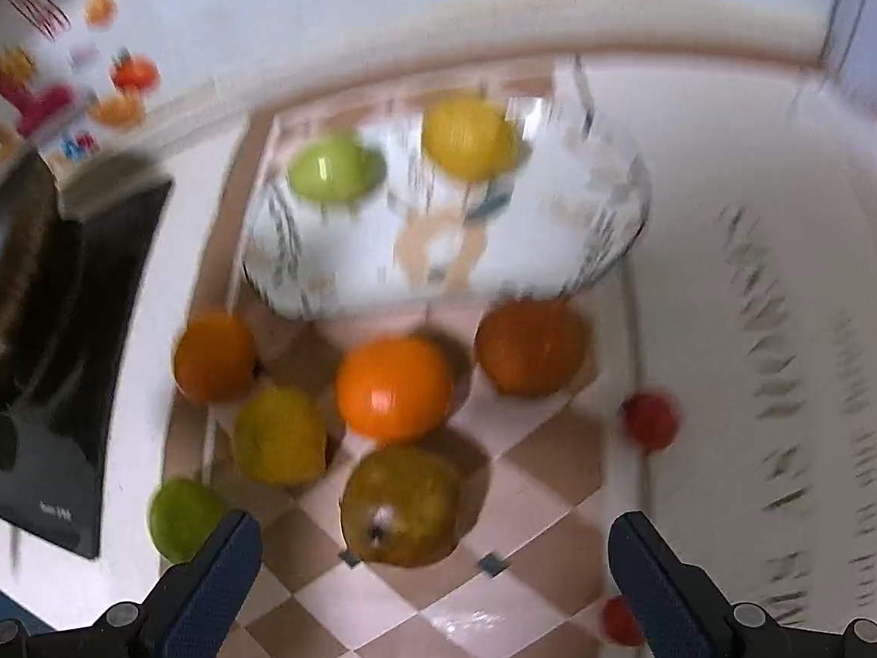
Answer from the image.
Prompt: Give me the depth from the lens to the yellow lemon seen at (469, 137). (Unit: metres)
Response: 0.253 m.

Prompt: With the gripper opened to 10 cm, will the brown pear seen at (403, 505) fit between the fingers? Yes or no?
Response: yes

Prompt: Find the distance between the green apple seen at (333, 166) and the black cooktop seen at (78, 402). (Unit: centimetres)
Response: It's about 34.0 cm.

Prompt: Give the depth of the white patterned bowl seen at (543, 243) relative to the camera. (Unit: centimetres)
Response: Its depth is about 27.6 cm.

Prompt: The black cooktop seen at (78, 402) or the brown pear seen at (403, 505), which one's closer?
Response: It's the brown pear.

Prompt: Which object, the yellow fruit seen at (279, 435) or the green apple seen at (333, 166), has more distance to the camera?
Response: Looks like the green apple.

